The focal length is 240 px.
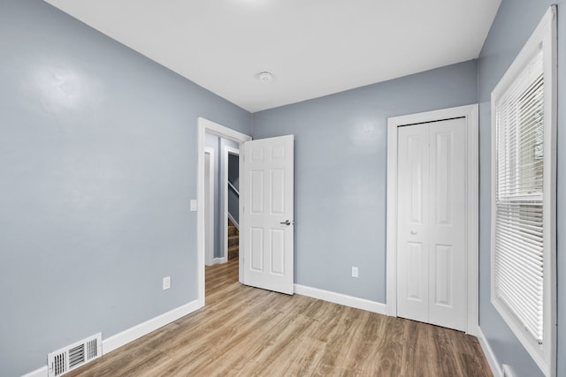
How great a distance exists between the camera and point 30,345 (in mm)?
1559

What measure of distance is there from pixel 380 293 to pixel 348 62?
95.2 inches

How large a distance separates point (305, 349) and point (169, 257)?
5.03ft

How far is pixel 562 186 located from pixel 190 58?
266 cm

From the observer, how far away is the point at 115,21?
1.82m

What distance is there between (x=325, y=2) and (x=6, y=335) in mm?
2887

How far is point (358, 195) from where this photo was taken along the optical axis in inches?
111

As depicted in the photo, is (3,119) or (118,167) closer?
(3,119)

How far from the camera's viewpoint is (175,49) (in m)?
2.15

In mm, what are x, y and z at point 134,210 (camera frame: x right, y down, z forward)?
(-1306, 195, 2158)

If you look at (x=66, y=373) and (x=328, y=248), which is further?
(x=328, y=248)

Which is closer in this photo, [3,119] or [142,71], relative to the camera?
[3,119]

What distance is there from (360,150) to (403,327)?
73.2 inches

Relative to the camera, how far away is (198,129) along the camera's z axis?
109 inches

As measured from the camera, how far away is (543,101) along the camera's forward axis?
1070 mm

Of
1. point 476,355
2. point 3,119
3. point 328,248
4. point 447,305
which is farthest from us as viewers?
point 328,248

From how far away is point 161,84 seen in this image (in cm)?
241

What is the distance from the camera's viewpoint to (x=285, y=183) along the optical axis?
319 cm

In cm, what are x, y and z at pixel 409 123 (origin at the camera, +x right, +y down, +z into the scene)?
(130, -67, 252)

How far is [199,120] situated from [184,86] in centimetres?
37

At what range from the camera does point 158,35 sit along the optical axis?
6.48ft

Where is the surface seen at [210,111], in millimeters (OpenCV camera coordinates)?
(-873, -932, 2965)

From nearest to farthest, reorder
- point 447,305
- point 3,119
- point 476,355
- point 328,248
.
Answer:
point 3,119
point 476,355
point 447,305
point 328,248
